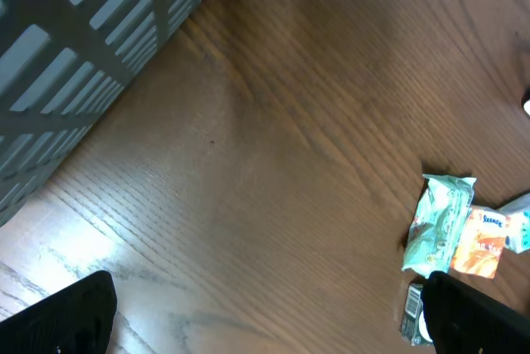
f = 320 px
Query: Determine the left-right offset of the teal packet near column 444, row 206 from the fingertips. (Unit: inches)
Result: Approximately 7.3 inches to the right.
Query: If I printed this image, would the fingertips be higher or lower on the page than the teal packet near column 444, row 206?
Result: In the image, the fingertips appear lower than the teal packet near column 444, row 206.
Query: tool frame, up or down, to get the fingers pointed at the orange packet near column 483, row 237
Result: It's down.
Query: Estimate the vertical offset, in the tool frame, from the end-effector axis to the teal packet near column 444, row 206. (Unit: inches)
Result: Shift 3.9 inches down.
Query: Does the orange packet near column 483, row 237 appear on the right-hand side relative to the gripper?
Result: Yes.
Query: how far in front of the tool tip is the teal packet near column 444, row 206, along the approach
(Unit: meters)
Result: Around 0.214 meters forward.
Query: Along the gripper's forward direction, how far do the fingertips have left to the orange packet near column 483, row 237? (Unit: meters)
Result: I'd say 0.214 meters.
